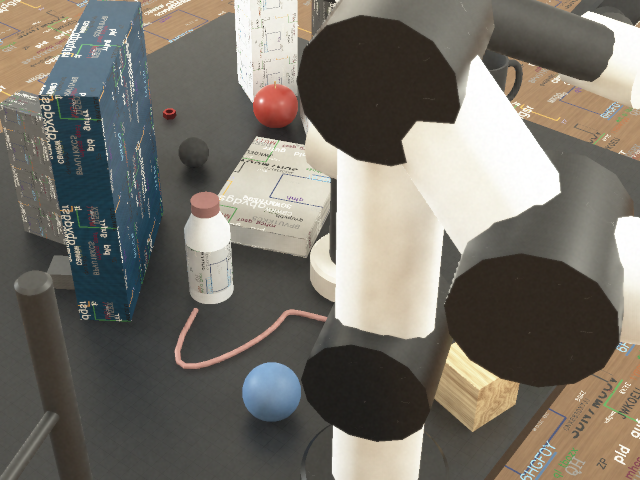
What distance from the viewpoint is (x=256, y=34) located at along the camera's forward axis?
1380mm

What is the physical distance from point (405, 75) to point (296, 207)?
62.9 cm

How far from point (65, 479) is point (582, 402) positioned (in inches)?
56.82

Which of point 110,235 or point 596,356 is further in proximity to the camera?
point 110,235

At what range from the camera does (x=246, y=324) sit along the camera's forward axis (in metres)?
1.087

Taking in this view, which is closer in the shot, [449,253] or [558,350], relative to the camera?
[558,350]

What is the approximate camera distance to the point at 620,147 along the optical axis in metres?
2.534

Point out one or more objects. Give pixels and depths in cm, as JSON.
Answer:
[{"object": "ball", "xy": [193, 152], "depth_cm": 129.2}, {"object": "box", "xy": [104, 157], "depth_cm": 95.5}]

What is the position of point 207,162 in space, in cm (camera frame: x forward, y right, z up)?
(133.0, -14.8, 10.2)

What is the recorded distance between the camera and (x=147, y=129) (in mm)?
1130

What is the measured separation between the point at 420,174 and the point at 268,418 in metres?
0.415

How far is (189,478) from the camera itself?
0.926m

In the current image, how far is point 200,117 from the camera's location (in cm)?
141.8

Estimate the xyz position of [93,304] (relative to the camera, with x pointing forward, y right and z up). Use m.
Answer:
(1.075, -0.242, -0.069)

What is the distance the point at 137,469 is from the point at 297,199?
41.3 cm

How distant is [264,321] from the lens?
1.091 metres

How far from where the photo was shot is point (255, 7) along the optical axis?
4.445 feet

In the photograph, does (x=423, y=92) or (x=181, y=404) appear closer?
(x=423, y=92)
